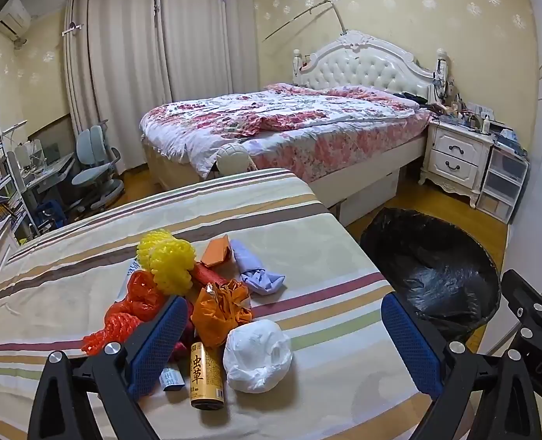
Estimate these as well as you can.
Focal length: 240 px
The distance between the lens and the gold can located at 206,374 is 13.5 centimeters.
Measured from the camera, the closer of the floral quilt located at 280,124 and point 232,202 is point 232,202.
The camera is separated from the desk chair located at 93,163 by 190.7 centimeters.
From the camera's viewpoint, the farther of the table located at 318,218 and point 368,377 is the table located at 318,218.
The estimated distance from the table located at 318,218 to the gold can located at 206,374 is 23.8 centimeters.
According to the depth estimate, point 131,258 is 28.1 centimeters from the camera.
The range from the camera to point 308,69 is 246.5 centimeters.
